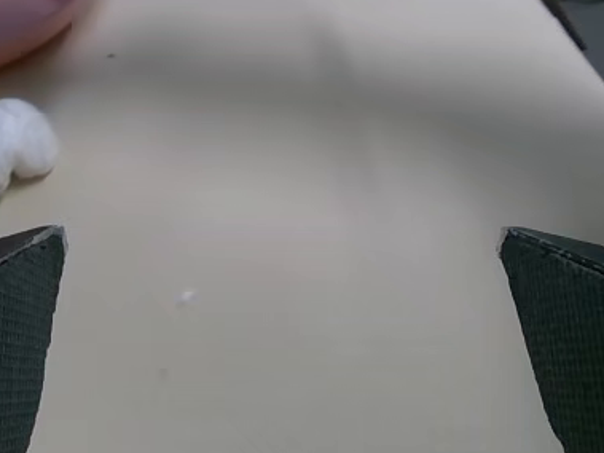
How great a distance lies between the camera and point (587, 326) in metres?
0.083

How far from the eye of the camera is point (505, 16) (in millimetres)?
371

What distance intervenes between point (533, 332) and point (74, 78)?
0.998 ft

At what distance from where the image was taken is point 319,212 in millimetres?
255

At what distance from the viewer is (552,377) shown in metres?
0.093

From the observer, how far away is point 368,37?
35.8 centimetres

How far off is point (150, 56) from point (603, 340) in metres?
0.318

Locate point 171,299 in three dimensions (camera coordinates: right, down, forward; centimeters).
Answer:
(-4.7, 2.6, 22.4)

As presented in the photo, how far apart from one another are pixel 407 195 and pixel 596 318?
181 mm

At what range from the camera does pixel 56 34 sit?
0.367 meters

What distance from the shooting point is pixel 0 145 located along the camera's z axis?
0.272 meters

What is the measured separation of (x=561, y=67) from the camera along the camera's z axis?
12.90 inches

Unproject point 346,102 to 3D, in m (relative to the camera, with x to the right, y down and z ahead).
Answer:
(0.021, -0.060, 0.310)

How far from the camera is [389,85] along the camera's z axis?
321mm

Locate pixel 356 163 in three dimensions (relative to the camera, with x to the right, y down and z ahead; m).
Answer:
(0.023, -0.027, 0.276)

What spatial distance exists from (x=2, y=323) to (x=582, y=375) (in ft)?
0.239
